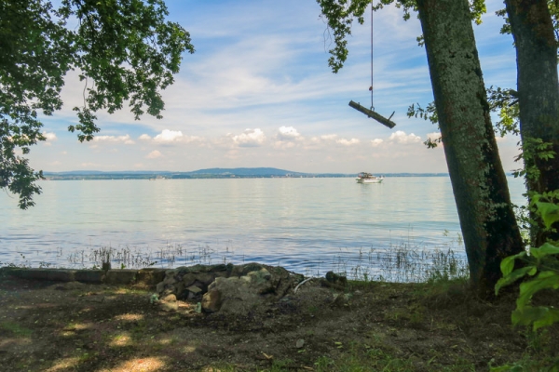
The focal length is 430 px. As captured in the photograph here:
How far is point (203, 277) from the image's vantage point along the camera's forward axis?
7.45m

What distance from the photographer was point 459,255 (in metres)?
16.6

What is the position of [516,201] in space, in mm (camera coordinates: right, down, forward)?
(26138, 1695, 47062)

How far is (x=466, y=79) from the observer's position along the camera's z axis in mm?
5383

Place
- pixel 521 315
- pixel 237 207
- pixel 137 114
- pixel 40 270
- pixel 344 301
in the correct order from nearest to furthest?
pixel 521 315
pixel 344 301
pixel 40 270
pixel 137 114
pixel 237 207

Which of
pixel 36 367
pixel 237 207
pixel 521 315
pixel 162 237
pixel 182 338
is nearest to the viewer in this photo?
pixel 521 315

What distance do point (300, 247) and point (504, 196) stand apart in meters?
14.5

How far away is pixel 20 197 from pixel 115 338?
822cm

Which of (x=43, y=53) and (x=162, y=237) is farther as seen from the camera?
(x=162, y=237)

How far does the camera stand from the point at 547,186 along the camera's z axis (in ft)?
18.8

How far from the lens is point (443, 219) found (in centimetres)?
3161

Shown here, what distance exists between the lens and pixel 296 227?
27.8 metres

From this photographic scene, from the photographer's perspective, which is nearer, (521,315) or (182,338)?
(521,315)

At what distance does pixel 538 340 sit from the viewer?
448cm

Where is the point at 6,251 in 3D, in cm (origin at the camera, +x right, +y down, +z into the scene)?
(-1228, 296, 1923)

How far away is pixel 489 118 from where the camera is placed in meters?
5.48

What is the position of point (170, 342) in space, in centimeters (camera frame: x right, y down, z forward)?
(-125, 180, 490)

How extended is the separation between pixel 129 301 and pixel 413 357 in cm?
435

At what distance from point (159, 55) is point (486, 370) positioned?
984cm

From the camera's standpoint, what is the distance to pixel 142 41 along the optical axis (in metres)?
10.5

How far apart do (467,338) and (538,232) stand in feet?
6.14

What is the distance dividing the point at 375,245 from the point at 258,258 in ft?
19.4
